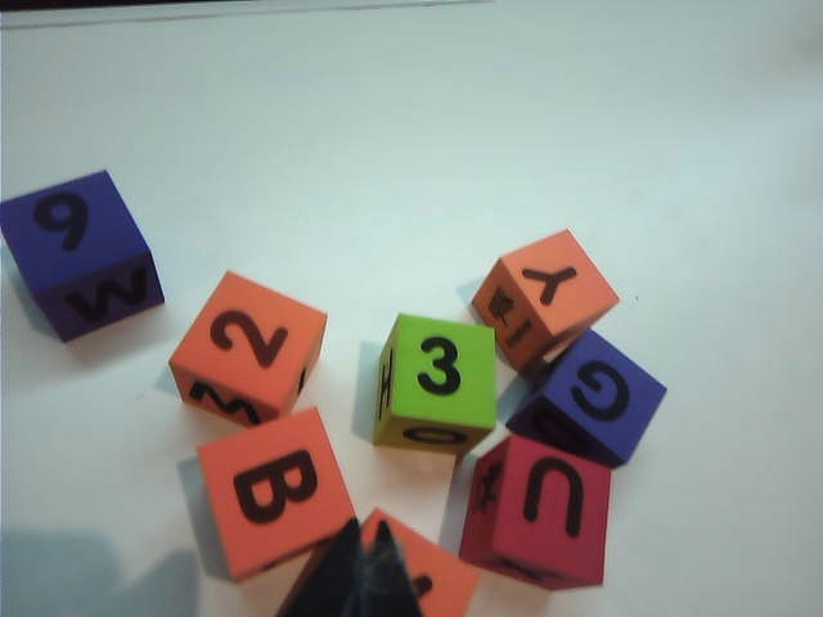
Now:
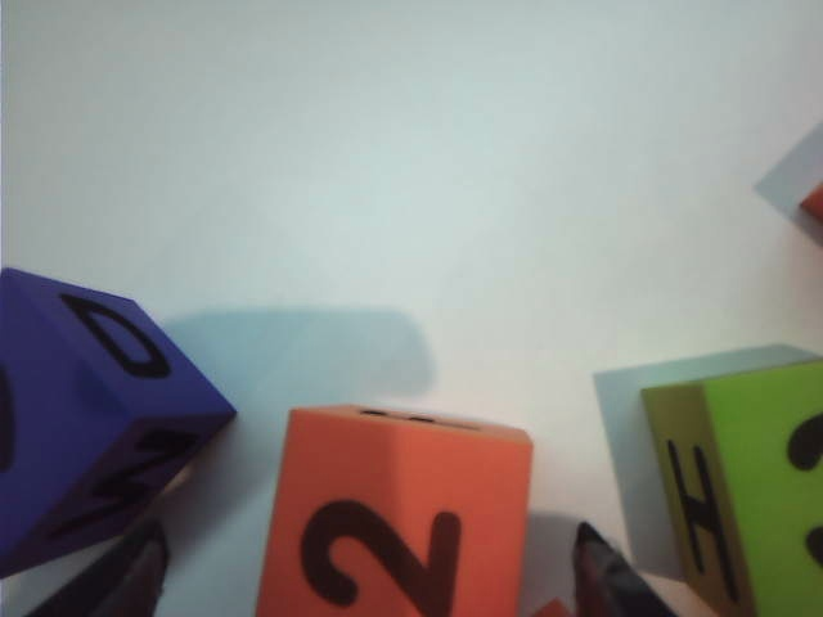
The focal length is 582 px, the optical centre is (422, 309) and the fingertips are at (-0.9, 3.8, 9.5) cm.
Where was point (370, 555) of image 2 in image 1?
[243, 333]
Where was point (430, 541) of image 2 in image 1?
[271, 336]
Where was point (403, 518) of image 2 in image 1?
[262, 323]
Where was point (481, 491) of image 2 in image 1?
[300, 324]
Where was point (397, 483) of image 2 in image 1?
[265, 311]
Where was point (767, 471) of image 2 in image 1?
[412, 349]
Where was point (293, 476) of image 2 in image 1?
[216, 298]
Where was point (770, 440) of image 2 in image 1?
[416, 339]
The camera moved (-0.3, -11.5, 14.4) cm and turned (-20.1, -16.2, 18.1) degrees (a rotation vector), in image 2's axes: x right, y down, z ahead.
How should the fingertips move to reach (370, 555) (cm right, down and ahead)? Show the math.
Match in image 1: (243, 333)
Lens distortion: small
Corrected for the turn = (243, 333) rotated by (20.1, 16.2, -18.1) degrees = (392, 158)
Disparity in y = 158 − 555 = -397 px
Pixels from centre = 158 − 309 = -151 px
Depth = (focal length × move down − pixels from centre × move ahead) / disparity = (582 × (-11.5) − (-151) × 14.4) / (-397) = (-6693 − (-2174.4)) / (-397) = -4518.6 / (-397) = 11.4 cm
Right of the camera = (x − centre x) × depth / focal length = (370 − 422) × 11.4 / 582 = -1.0 cm
Down from the camera = (y − centre y) × depth / focal length = (555 − 309) × 11.4 / 582 = 4.8 cm
Offset = (right, down, depth) − fingertips = (-1.0, 4.8, 11.4) − (-0.9, 3.8, 9.5) = (-0.1, 1.0, 1.9) cm
If I closed now, would that point be between the fingertips? no
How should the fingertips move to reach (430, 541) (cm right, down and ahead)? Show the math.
Match in image 1: (271, 336)
Lens distortion: small
Corrected for the turn = (271, 336) rotated by (20.1, 16.2, -18.1) degrees = (419, 151)
Disparity in y = 151 − 541 = -390 px
Pixels from centre = 151 − 309 = -158 px
Depth = (focal length × move down − pixels from centre × move ahead) / disparity = (582 × (-11.5) − (-158) × 14.4) / (-390) = (-6693 − (-2275.2)) / (-390) = -4417.8 / (-390) = 11.3 cm
Right of the camera = (x − centre x) × depth / focal length = (430 − 422) × 11.3 / 582 = 0.2 cm
Down from the camera = (y − centre y) × depth / focal length = (541 − 309) × 11.3 / 582 = 4.5 cm
Offset = (right, down, depth) − fingertips = (0.2, 4.5, 11.3) − (-0.9, 3.8, 9.5) = (1.1, 0.7, 1.8) cm
If I closed now, would that point be between the fingertips? maybe
